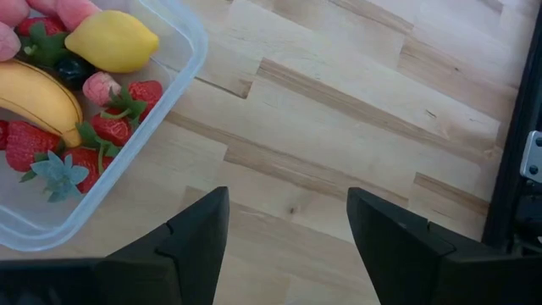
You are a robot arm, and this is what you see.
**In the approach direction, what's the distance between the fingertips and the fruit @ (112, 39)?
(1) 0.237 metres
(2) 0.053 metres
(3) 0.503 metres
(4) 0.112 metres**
4

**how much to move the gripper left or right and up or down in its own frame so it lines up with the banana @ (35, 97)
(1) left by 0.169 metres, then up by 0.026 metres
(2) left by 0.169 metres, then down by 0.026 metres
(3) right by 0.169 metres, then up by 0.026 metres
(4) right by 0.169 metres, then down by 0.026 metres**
1

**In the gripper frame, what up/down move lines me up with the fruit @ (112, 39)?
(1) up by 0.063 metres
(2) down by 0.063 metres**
1

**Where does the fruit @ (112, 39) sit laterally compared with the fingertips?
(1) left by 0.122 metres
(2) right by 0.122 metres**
1

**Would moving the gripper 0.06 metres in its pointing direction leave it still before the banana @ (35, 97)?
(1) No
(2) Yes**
2

